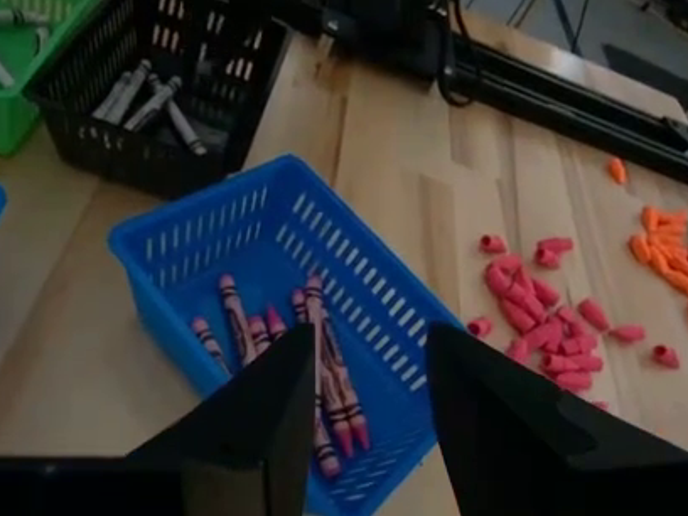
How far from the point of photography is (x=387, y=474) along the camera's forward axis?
21.4 centimetres

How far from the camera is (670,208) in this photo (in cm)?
53.0

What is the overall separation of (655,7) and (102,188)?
441.0cm

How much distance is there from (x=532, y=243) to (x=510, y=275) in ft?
0.18

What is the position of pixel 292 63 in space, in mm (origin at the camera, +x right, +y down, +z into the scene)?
(-43, -160, 444)

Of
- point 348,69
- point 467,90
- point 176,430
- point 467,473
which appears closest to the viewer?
point 176,430

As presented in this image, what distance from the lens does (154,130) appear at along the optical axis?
13.57 inches

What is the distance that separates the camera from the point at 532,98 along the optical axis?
519 mm

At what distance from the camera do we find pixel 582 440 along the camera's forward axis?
0.06 metres

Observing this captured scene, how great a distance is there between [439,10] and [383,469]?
42.6 cm

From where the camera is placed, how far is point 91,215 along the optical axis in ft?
0.96

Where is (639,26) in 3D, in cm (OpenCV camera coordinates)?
(182.0, -143.0, 340.6)

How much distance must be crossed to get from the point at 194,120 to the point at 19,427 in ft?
0.71

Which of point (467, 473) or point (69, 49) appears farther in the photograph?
point (69, 49)

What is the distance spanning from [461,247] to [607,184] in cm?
21.3

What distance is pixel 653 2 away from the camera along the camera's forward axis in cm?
374.1

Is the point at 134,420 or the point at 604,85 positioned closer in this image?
the point at 134,420

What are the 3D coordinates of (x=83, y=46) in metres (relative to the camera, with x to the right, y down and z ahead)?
(-0.148, -0.120, 0.300)

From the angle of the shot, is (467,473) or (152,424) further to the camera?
(152,424)

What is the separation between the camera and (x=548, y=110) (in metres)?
0.52

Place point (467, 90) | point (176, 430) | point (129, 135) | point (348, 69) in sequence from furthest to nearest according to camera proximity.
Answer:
point (467, 90) > point (348, 69) > point (129, 135) > point (176, 430)

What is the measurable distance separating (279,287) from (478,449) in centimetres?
23.2

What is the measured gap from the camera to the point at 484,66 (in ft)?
1.74
